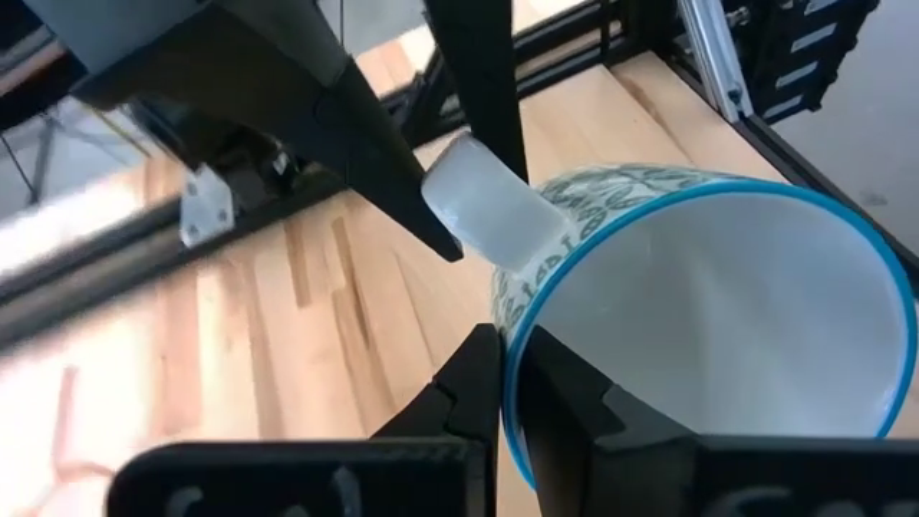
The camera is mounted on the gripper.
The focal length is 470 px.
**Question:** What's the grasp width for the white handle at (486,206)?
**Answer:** I'd say 0.7 inches.

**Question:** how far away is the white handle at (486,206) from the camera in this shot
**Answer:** Looks like 4.0 inches.

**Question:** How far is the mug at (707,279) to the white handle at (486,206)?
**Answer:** I get 3.0 inches.

